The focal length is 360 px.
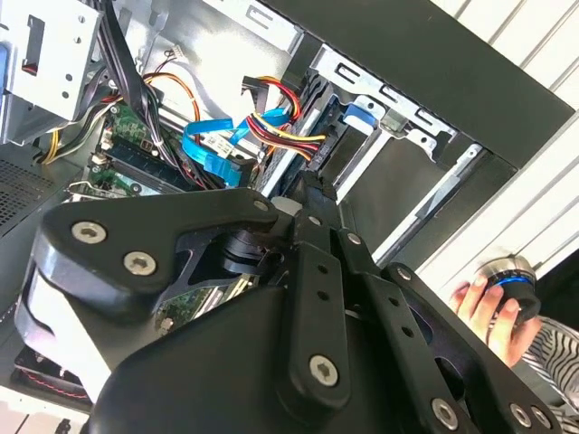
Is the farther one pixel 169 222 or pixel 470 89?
pixel 470 89

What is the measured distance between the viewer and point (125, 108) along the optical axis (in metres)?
0.339

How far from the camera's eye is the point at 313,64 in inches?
6.64

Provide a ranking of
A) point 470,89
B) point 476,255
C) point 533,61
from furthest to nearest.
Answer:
1. point 476,255
2. point 533,61
3. point 470,89

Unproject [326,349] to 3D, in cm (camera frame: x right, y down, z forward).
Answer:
(0.7, 2.5, 6.8)

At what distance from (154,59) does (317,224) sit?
0.903 feet

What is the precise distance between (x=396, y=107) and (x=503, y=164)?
0.064 metres

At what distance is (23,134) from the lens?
219 millimetres

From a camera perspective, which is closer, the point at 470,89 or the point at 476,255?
the point at 470,89

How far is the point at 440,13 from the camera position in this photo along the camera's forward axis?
0.491ft

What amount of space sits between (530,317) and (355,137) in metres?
0.368

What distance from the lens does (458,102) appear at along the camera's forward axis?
0.556 feet

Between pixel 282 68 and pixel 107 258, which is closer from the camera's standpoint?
pixel 107 258

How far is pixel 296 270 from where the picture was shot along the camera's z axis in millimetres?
87

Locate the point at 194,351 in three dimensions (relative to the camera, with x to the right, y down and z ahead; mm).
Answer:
(-16, 24, 63)

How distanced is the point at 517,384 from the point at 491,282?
1.266ft

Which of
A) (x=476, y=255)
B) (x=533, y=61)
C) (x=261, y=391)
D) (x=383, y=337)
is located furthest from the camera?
(x=476, y=255)

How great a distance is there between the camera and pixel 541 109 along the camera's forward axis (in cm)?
17.0

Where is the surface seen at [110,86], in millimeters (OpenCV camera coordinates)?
(-146, -106, 293)

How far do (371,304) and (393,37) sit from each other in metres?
0.121

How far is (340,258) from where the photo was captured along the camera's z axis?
0.119m

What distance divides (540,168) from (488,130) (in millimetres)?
257

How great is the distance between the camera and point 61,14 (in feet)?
0.547
